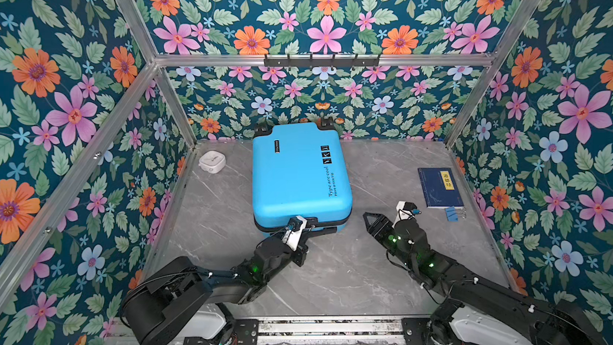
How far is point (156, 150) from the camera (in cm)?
101.3
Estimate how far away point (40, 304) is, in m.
0.57
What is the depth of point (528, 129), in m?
0.83
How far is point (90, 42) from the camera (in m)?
0.70
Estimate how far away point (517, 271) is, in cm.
88.4
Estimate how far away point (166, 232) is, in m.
0.99
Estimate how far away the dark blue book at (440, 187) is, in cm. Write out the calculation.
True size ≈ 13.2 cm
Edge pixels: (424, 192), (456, 182)
Apparent size = sqrt((456 - 424)^2 + (192 - 182)^2) = 34 px
Focal length ≈ 270 px
Distance from the camera = focal length * true size / apparent size = 270 * 13.2 / 34 = 104.8 cm
